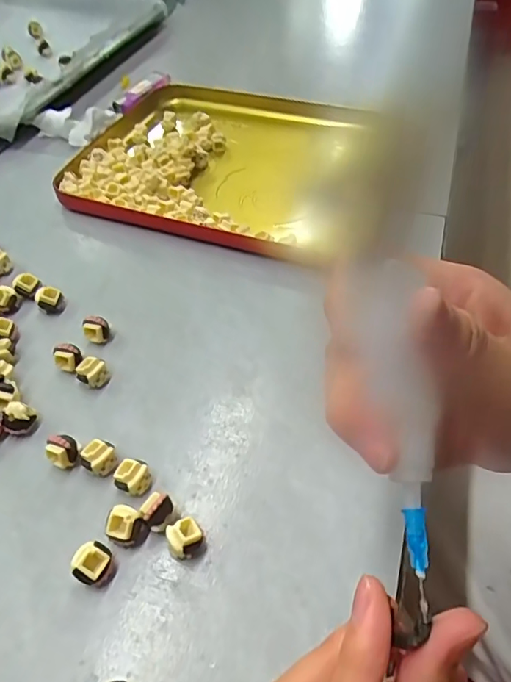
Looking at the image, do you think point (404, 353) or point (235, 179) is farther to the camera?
point (235, 179)

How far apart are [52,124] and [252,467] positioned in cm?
39.3

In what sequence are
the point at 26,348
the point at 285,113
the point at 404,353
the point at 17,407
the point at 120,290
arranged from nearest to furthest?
the point at 404,353 < the point at 17,407 < the point at 26,348 < the point at 120,290 < the point at 285,113

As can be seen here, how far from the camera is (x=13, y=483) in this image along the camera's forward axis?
0.849 feet

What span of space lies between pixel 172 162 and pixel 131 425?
0.794ft

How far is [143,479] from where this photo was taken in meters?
0.25

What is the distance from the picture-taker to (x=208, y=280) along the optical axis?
350mm

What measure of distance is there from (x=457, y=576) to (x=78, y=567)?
0.35 metres

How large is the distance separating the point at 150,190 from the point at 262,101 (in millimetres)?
164

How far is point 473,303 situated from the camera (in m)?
0.18

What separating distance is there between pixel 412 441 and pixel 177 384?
173 millimetres

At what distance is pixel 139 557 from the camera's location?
233 millimetres

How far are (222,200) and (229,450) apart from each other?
226 millimetres

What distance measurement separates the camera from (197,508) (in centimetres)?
24.8

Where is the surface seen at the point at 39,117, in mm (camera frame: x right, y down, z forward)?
(-207, -213, 491)

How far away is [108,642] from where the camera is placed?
0.21m

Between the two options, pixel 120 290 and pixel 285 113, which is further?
pixel 285 113

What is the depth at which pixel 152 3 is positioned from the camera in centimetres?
66.6

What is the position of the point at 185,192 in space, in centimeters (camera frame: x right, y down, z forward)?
(-5.5, -11.5, 40.1)

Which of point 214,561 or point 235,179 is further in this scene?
point 235,179

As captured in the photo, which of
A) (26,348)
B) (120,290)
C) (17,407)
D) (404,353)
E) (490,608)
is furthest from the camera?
(490,608)

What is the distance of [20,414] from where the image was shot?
10.62 inches

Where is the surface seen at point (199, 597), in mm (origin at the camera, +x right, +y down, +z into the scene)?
(-24, 110, 222)
